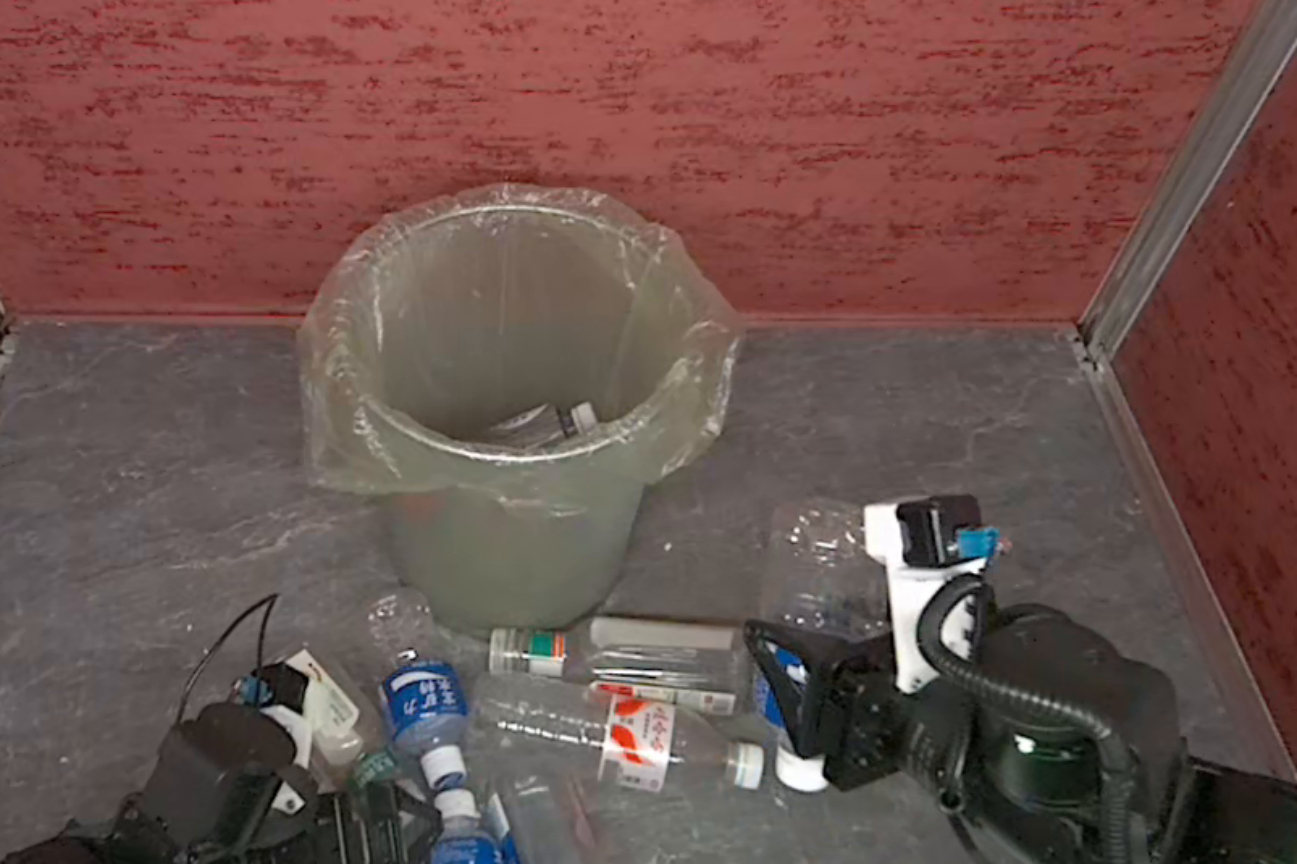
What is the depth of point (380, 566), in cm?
103.7
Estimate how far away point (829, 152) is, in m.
1.095
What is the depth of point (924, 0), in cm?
97.6
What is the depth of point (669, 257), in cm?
88.3
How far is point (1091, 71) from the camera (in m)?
1.033
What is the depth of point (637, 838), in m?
0.900
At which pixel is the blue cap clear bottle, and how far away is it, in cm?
(556, 835), 86.7 cm
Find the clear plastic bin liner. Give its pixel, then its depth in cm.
(470, 351), 102.3 cm
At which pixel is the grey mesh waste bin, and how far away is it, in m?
(514, 372), 1.008 m
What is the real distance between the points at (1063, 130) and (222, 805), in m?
0.949
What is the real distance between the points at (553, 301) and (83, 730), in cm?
51.9
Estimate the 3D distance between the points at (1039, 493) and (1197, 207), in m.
0.312
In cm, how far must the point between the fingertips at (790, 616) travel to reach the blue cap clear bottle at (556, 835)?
30.6
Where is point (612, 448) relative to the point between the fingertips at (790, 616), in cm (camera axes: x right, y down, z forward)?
-8.9, -9.4, 11.6
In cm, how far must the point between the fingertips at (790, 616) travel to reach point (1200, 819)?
22.7
